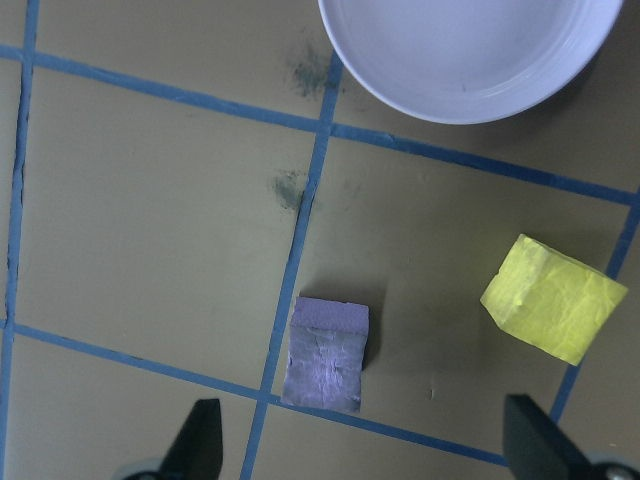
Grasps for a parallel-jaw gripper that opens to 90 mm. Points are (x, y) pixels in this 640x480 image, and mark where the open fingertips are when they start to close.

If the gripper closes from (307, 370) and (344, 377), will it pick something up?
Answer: No

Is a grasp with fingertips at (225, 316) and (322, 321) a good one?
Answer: No

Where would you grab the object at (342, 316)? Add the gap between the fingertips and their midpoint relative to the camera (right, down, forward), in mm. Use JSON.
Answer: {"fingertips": [[279, 344], [376, 357]], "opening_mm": 77, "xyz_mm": [2, 88, 359]}

